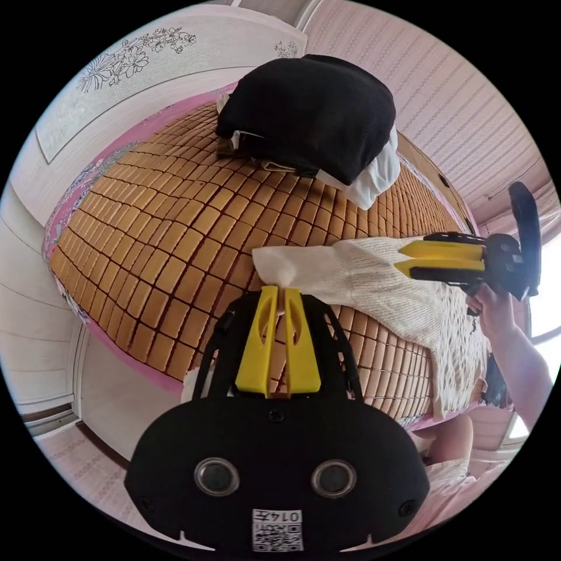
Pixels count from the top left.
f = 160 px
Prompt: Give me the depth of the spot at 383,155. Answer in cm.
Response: 16.2 centimetres.

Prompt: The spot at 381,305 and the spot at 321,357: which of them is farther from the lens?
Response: The spot at 381,305.

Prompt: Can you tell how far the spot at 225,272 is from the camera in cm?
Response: 18.8 centimetres.

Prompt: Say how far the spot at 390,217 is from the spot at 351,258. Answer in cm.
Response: 20.5 centimetres.

